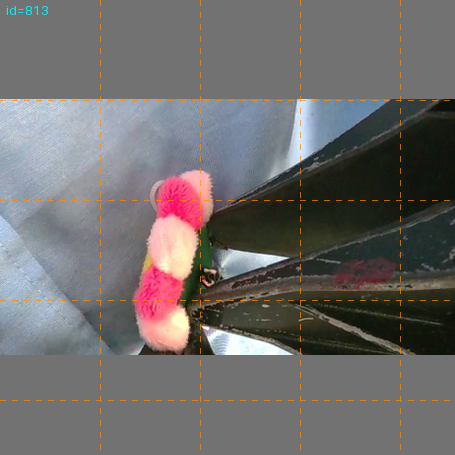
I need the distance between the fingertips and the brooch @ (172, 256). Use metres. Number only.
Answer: 0.053
